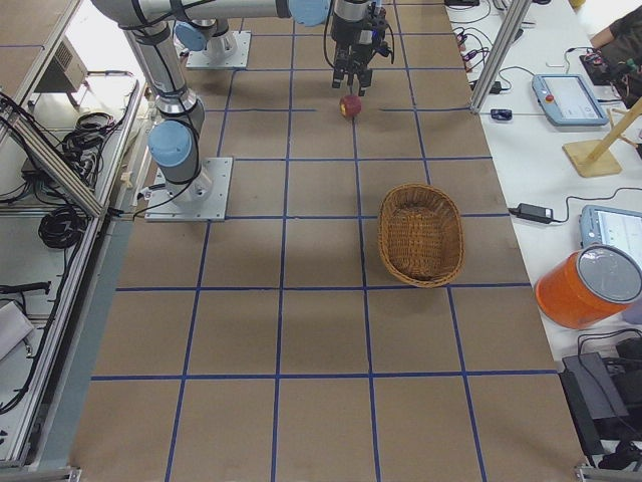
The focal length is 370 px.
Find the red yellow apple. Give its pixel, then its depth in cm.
(349, 104), 134.3 cm
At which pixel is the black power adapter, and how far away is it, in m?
(523, 210), 1.263 m
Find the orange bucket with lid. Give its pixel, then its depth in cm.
(595, 285), 91.9 cm
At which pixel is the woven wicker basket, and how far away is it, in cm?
(421, 235), 112.6 cm
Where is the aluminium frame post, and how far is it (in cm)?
(515, 21), 110.1 cm
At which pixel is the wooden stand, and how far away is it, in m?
(595, 158), 1.366 m
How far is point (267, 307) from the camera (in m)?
1.035
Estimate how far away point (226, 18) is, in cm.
71.6
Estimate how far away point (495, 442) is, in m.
0.868
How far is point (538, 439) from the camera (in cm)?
87.1
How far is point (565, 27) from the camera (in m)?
1.817
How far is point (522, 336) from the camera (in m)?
0.988
